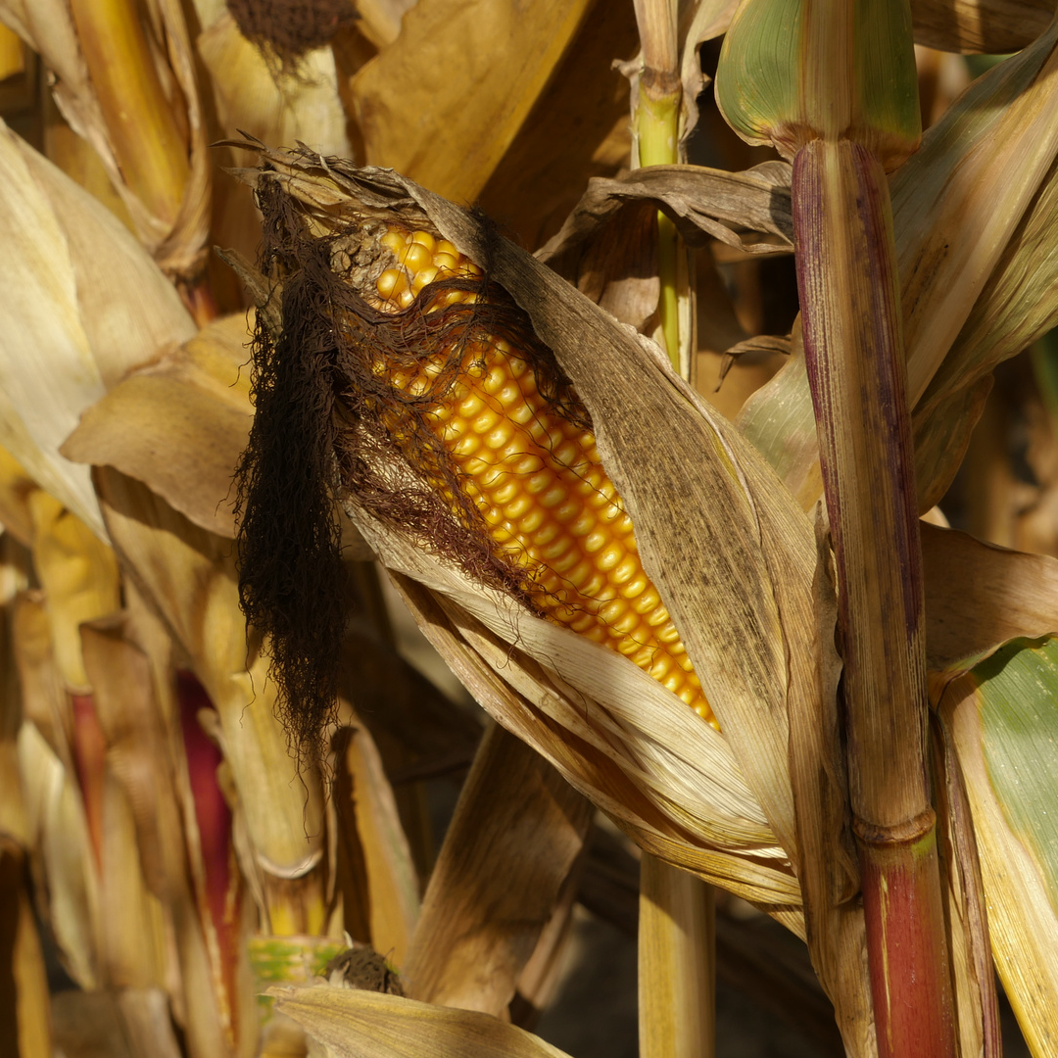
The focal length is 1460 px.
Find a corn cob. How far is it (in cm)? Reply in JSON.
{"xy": [527, 476], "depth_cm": 37.6}
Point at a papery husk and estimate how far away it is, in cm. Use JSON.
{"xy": [685, 566], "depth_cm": 36.3}
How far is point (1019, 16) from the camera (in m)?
0.45
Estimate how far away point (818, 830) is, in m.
0.35
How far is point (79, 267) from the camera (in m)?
0.50
